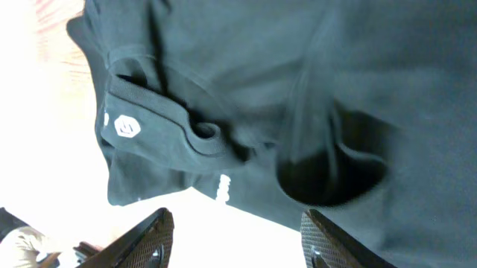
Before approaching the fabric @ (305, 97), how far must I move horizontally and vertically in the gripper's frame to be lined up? Move the gripper 4.4 cm right and 2.8 cm up.
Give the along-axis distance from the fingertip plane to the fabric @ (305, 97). Close to 7.7 cm.
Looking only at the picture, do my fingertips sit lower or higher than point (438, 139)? The fingertips are lower in the picture.
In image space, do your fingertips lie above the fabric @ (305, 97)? No.
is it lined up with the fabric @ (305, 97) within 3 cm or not No.
